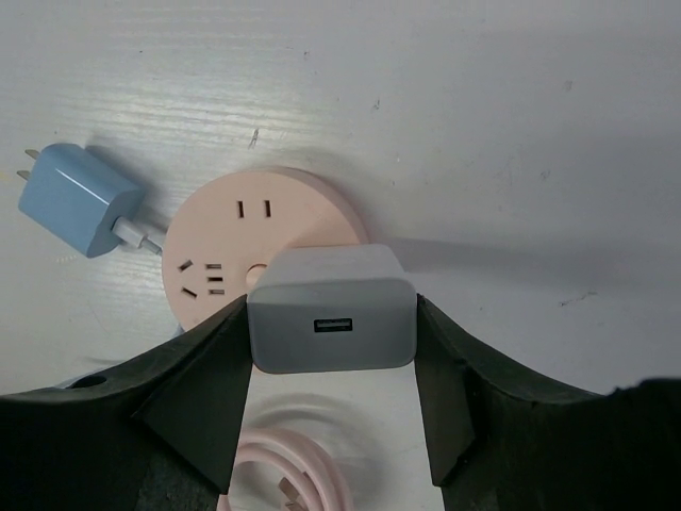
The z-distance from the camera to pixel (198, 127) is 0.209 m.
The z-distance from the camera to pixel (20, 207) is 0.205 m.
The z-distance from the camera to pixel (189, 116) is 0.208 m.
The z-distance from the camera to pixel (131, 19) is 0.200 m.
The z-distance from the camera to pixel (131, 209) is 0.218 m.
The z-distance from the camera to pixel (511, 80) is 0.186 m.
